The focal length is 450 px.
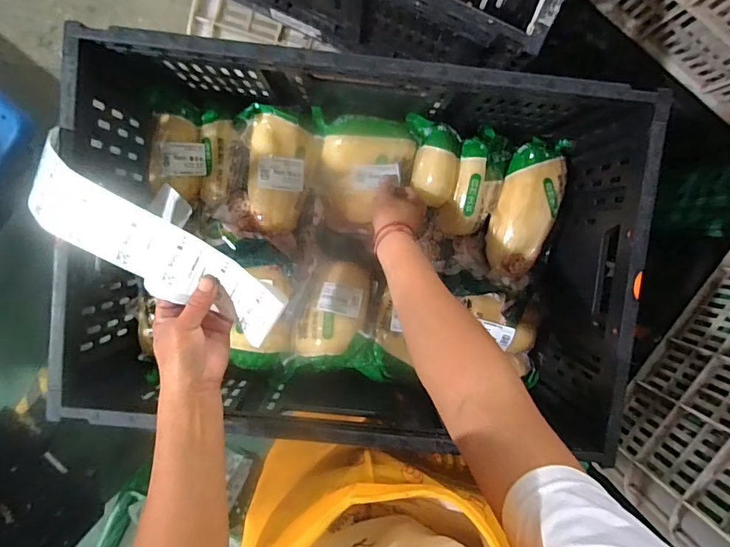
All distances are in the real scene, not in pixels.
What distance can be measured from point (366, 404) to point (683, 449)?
41.5 cm

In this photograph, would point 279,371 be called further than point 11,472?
No

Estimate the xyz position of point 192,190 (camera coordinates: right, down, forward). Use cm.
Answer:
(-22.5, -10.9, 59.0)

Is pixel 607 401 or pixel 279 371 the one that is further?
pixel 279 371

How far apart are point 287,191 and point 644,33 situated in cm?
54.6

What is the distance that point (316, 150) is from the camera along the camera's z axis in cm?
60.2

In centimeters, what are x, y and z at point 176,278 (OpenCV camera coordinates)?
(-17.2, 0.4, 41.1)

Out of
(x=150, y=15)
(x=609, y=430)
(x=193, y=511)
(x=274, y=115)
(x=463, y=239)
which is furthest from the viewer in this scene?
(x=150, y=15)

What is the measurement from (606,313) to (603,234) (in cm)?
9.2

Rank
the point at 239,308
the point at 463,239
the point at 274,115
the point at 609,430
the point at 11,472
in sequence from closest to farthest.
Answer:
the point at 239,308, the point at 609,430, the point at 274,115, the point at 463,239, the point at 11,472

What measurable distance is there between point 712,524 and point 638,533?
1.185 feet

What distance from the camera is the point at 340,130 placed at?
23.33 inches

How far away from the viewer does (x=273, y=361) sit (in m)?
0.612

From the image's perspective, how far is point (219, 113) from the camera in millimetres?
592

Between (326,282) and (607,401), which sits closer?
(607,401)

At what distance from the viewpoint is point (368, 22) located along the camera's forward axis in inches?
21.66

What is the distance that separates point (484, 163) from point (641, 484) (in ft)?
1.531

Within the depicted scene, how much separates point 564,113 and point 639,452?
464 mm

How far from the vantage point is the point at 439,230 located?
61.0cm

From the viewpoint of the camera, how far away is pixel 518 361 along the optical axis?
632 millimetres

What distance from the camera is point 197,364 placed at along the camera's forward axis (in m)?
0.395

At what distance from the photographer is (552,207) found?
0.583 m

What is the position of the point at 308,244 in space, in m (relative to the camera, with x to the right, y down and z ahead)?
(-0.076, -0.039, 0.611)
